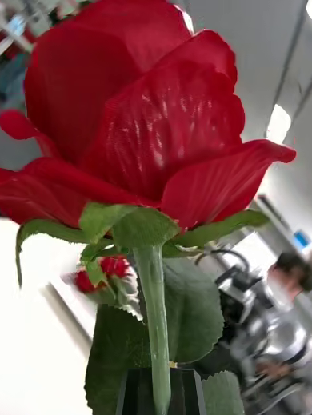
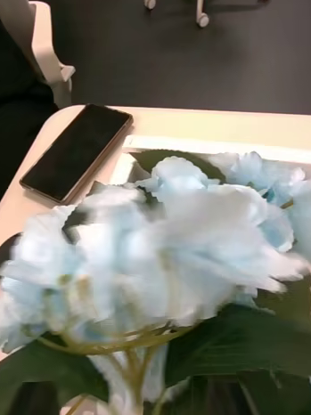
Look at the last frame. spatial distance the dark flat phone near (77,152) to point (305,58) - 1.5 metres
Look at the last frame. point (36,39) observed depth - 0.8 metres
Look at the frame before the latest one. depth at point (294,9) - 2.9 metres
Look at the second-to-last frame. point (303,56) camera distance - 3.3 metres
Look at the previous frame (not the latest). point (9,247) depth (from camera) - 0.7 metres
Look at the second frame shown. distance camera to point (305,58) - 1.6 metres
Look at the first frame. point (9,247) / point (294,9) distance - 3.3 metres
